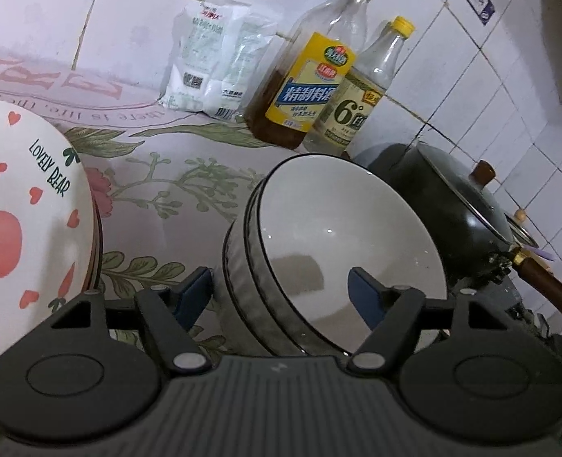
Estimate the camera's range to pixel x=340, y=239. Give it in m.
0.205

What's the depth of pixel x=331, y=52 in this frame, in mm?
321

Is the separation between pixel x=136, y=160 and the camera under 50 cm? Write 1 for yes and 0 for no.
1

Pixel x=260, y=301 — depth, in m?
0.120

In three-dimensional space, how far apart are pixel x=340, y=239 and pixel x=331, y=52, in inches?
9.7

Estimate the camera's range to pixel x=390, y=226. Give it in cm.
19.9

